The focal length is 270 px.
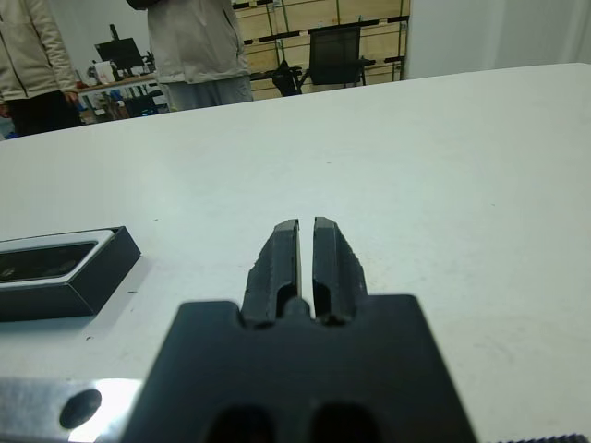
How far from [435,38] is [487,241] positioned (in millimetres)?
2655

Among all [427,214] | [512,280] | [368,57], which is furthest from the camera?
[368,57]

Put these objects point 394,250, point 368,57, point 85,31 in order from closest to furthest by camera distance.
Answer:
point 394,250, point 368,57, point 85,31

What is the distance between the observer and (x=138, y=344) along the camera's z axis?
0.377 ft

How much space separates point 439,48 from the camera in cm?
211.9

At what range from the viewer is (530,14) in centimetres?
171.3

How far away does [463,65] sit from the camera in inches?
82.28

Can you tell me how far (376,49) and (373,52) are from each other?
29mm

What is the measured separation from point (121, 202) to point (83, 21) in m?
4.646

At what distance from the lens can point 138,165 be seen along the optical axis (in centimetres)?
32.8

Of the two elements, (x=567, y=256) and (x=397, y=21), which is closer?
(x=567, y=256)

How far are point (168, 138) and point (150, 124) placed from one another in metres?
0.180

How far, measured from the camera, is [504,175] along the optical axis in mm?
197

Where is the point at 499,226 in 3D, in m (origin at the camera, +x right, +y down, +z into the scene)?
(0.106, -0.006, 0.149)

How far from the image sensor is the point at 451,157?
0.235 m

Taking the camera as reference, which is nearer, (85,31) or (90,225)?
(90,225)

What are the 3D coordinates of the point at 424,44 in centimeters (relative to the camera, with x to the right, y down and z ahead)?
(94.5, -152.4, 215.3)

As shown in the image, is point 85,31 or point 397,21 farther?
point 85,31

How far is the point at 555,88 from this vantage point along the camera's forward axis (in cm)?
38.6

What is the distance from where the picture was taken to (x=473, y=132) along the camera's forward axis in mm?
279

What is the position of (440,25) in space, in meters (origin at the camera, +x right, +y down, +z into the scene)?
(1.028, -1.601, 2.042)

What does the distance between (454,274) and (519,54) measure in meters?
2.600

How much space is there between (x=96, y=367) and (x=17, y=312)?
6.5 centimetres
